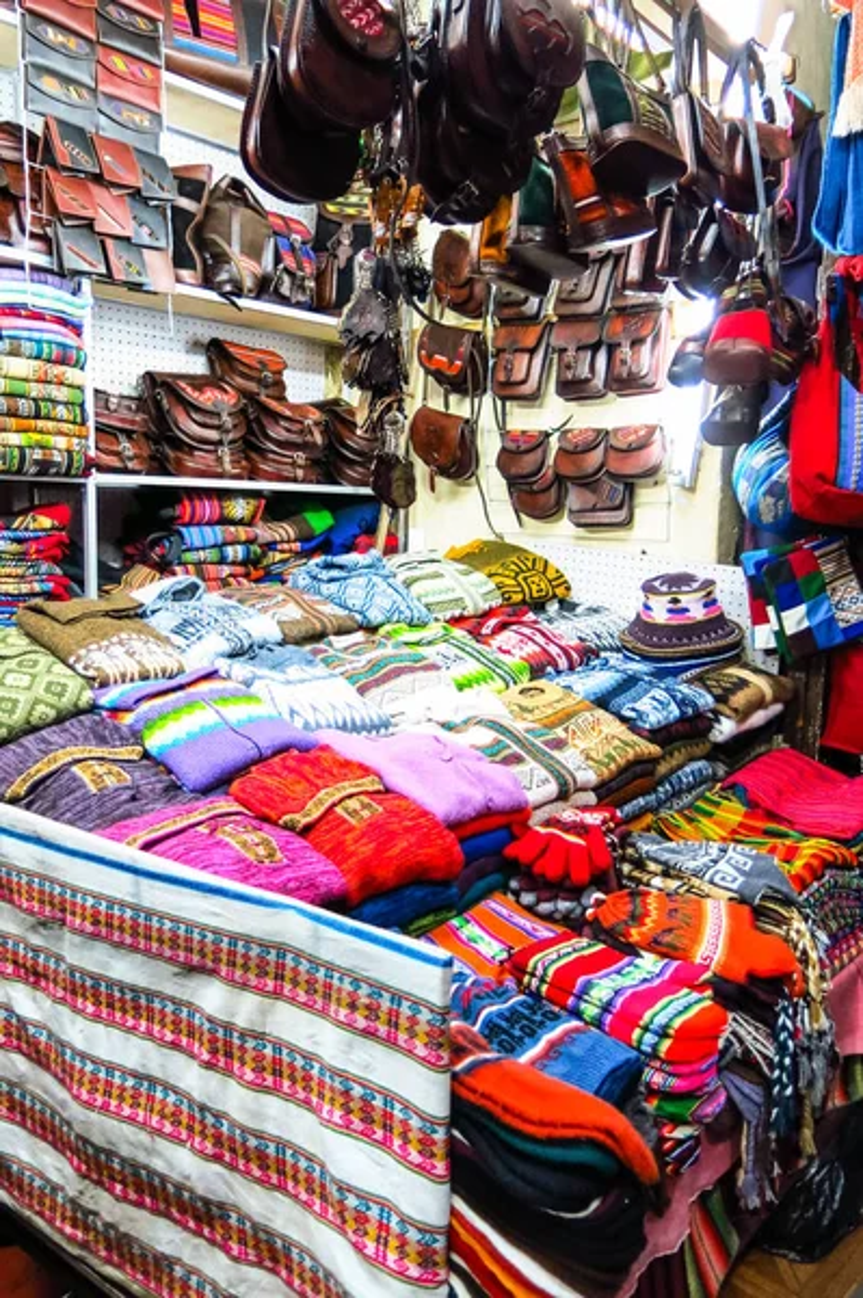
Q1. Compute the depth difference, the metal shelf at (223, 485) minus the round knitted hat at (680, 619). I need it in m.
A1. roughly 0.49 metres

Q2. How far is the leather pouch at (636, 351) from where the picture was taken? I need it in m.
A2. roughly 3.47 metres

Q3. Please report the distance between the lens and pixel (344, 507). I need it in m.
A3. roughly 4.05 metres

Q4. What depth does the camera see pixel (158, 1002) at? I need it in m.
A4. roughly 1.73 metres

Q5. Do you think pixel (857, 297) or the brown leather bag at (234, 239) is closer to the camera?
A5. pixel (857, 297)

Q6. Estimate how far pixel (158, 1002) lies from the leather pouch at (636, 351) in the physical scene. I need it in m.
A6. roughly 2.39 metres

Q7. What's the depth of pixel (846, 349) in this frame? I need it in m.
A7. roughly 2.75 metres

